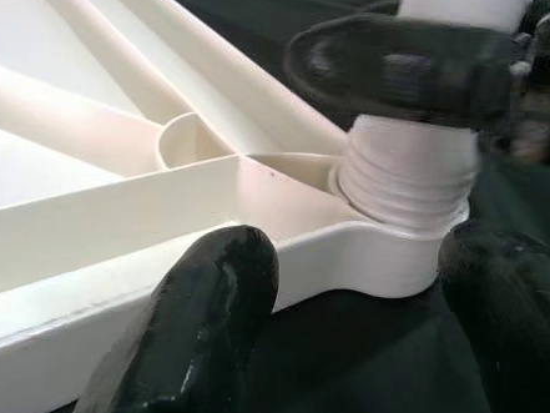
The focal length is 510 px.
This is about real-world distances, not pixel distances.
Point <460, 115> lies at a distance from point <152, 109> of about 118mm.
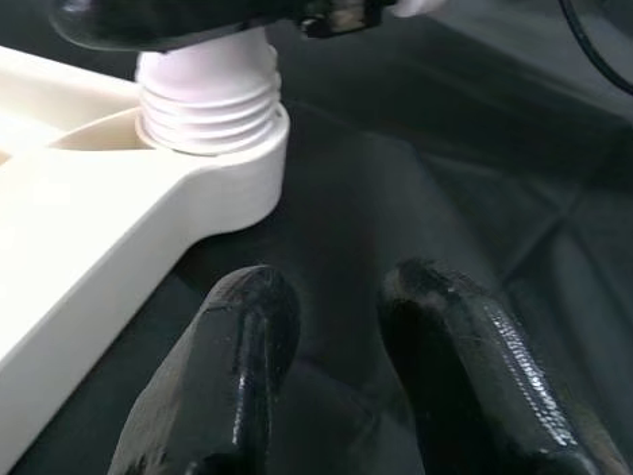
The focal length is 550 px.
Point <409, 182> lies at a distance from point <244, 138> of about 82mm.
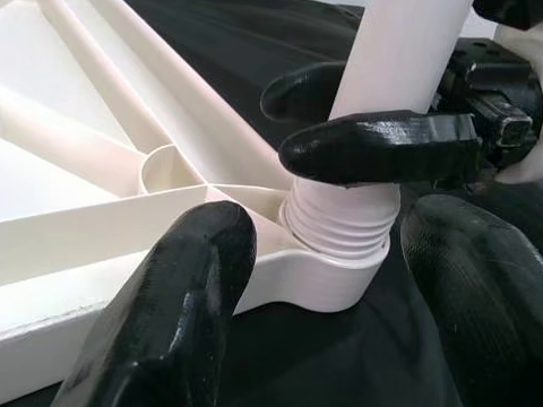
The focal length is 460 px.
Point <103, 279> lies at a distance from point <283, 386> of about 60mm.
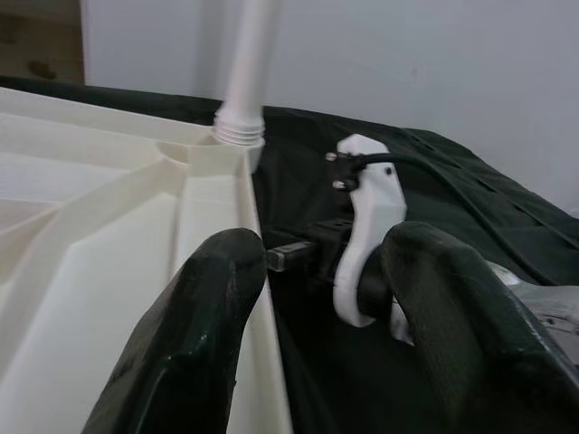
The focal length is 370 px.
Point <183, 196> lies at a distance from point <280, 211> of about 87mm.
